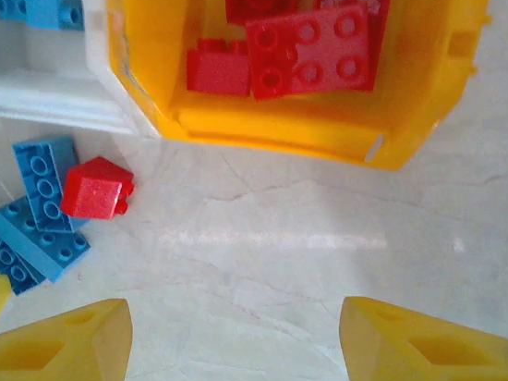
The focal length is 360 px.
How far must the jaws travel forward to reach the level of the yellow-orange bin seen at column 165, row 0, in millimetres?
About 105 mm.
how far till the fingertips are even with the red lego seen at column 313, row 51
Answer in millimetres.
About 87 mm.
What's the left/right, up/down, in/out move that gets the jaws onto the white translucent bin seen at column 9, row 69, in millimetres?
Left 145 mm, up 33 mm and forward 174 mm.
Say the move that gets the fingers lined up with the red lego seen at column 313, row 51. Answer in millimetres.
Right 32 mm and up 54 mm.
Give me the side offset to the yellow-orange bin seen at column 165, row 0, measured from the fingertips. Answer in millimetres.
Left 29 mm.
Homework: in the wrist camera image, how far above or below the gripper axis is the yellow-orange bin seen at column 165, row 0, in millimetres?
Up 73 mm.
